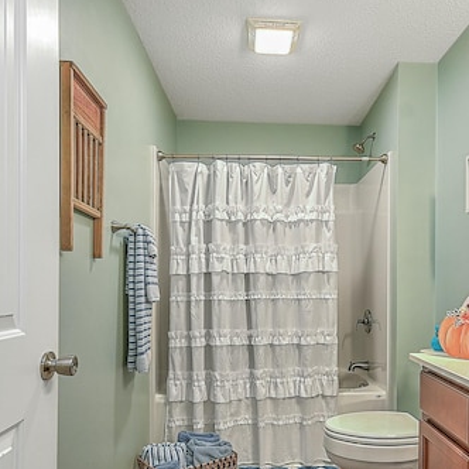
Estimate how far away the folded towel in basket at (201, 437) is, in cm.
264.3
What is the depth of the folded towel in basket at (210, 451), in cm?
249.6
